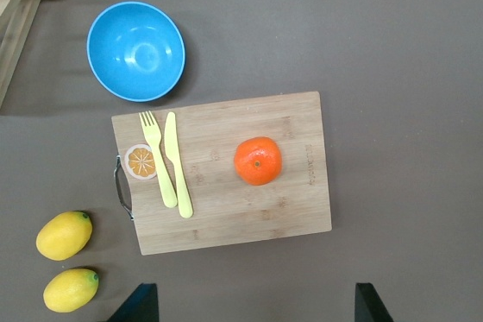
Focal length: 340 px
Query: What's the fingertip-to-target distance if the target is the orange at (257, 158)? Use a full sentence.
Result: Measured at the fingertips, my distance to the orange at (257, 158) is 331 mm.
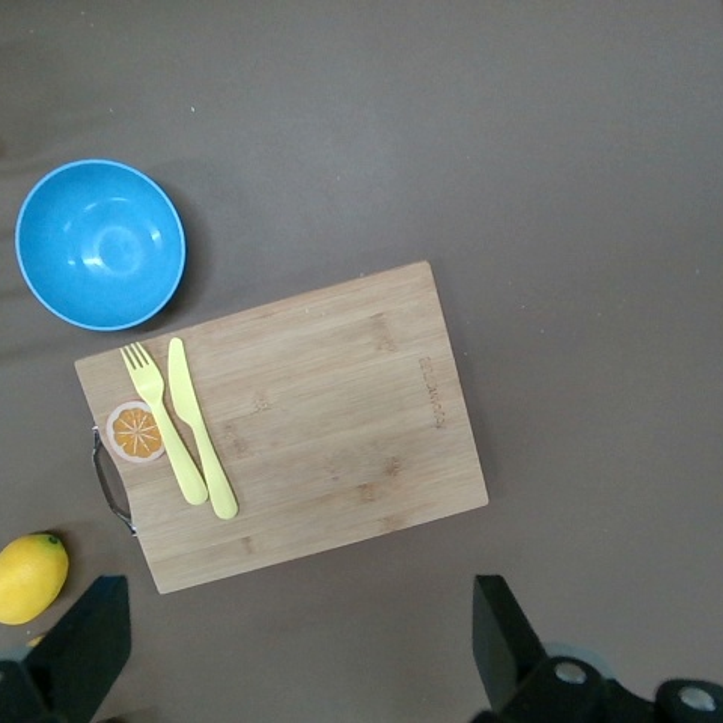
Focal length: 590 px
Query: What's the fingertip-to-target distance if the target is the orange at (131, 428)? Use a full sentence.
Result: Measured at the fingertips, my distance to the orange at (131, 428) is 402 mm.
